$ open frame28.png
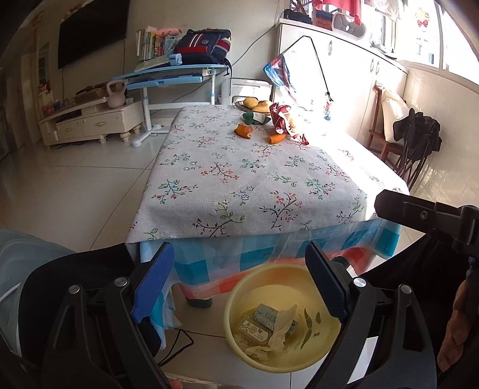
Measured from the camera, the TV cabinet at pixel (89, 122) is 1.184 metres away.
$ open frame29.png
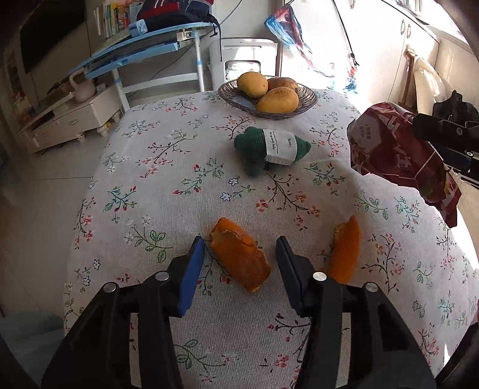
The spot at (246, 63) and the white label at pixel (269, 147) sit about 0.952 metres from each other.
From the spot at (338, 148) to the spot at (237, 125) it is 0.126 metres.
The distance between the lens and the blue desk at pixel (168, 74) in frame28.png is 0.978 metres.
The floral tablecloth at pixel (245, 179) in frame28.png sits 0.251 metres from the camera.
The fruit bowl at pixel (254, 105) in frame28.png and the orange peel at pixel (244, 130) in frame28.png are 0.251 metres apart.
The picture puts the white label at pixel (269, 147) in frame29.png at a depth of 0.153 metres.
